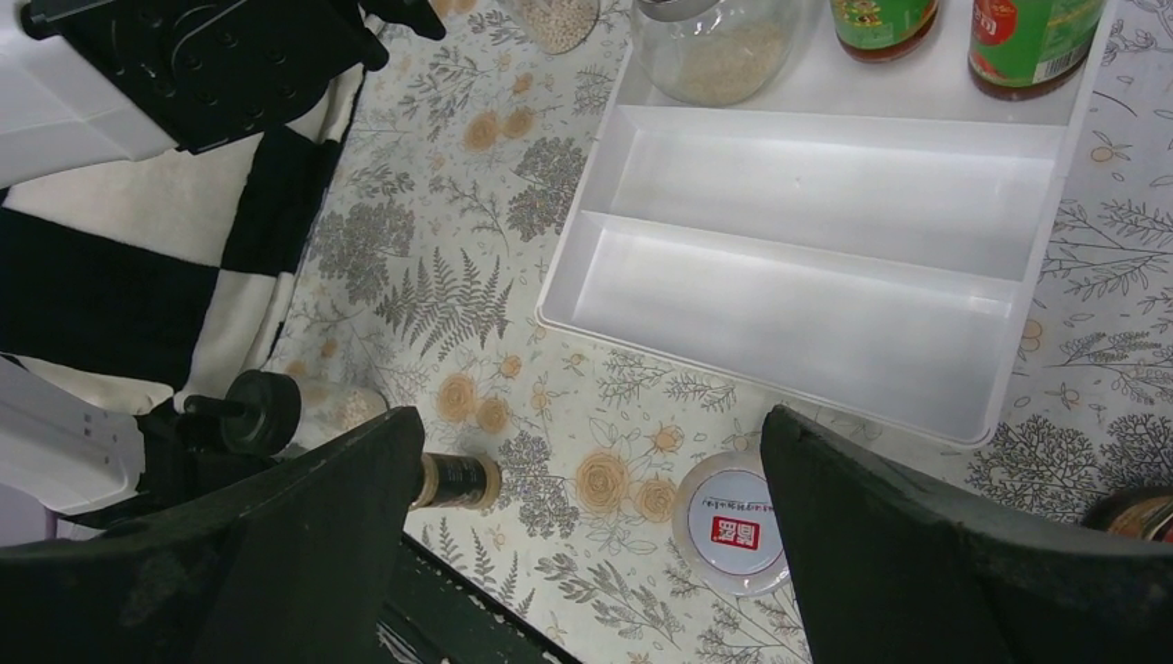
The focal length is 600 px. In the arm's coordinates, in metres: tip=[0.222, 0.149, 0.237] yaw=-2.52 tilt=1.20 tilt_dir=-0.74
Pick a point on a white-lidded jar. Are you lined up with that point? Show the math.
White-lidded jar: pixel (726, 533)
Where the gripper would land, going straight down: (744, 452)
Offset right in the image ≈ -0.010 m
Offset up in the image ≈ -0.035 m
Image right, in the arm's axes = (cos(yaw), sin(yaw)) = (cos(-2.52), sin(-2.52)) = (-0.813, -0.582)
Image up, in the arm's axes = (-sin(yaw), cos(yaw)) = (0.582, -0.813)
Move = offset right * image right + offset up * image up = -0.010 * (-0.813, -0.582) + (-0.035) * (0.582, -0.813) = (-0.012, 0.034) m
Target = tip + move = (0.222, 0.149) + (-0.012, 0.034) = (0.210, 0.183) m
Length of the move = sqrt((-0.012)^2 + 0.034^2) = 0.036 m
Lined up (within 0.02 m)? 0.036 >= 0.02, so no
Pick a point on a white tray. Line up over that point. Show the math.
White tray: pixel (808, 228)
Where the gripper would land, going straight down: (744, 452)
Offset right in the image ≈ 0.025 m
Offset up in the image ≈ 0.141 m
Image right, in the arm's axes = (cos(yaw), sin(yaw)) = (cos(-2.52), sin(-2.52)) = (-0.813, -0.582)
Image up, in the arm's axes = (-sin(yaw), cos(yaw)) = (0.582, -0.813)
Move = offset right * image right + offset up * image up = 0.025 * (-0.813, -0.582) + 0.141 * (0.582, -0.813) = (0.062, -0.129) m
Target = tip + move = (0.222, 0.149) + (0.062, -0.129) = (0.284, 0.020) m
Length of the move = sqrt(0.062^2 + (-0.129)^2) = 0.143 m
Lined up to begin with (within 0.02 m)? 0.143 >= 0.02, so no
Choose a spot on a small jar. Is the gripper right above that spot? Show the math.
Small jar: pixel (710, 44)
Where the gripper would land, going straight down: (744, 452)
Offset right in the image ≈ -0.009 m
Offset up in the image ≈ 0.239 m
Image right, in the arm's axes = (cos(yaw), sin(yaw)) = (cos(-2.52), sin(-2.52)) = (-0.813, -0.582)
Image up, in the arm's axes = (-sin(yaw), cos(yaw)) = (0.582, -0.813)
Move = offset right * image right + offset up * image up = -0.009 * (-0.813, -0.582) + 0.239 * (0.582, -0.813) = (0.146, -0.189) m
Target = tip + move = (0.222, 0.149) + (0.146, -0.189) = (0.368, -0.040) m
Length of the move = sqrt(0.146^2 + (-0.189)^2) = 0.239 m
Lined up (within 0.02 m)? 0.239 >= 0.02, so no
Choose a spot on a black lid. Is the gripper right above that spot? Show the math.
Black lid: pixel (257, 432)
Where the gripper would land, going straight down: (744, 452)
Offset right in the image ≈ -0.340 m
Offset up in the image ≈ 0.029 m
Image right, in the arm's axes = (cos(yaw), sin(yaw)) = (cos(-2.52), sin(-2.52)) = (-0.813, -0.582)
Image up, in the arm's axes = (-sin(yaw), cos(yaw)) = (0.582, -0.813)
Move = offset right * image right + offset up * image up = -0.340 * (-0.813, -0.582) + 0.029 * (0.582, -0.813) = (0.293, 0.174) m
Target = tip + move = (0.222, 0.149) + (0.293, 0.174) = (0.515, 0.323) m
Length of the move = sqrt(0.293^2 + 0.174^2) = 0.341 m
Lined up (within 0.02 m)? 0.341 >= 0.02, so no
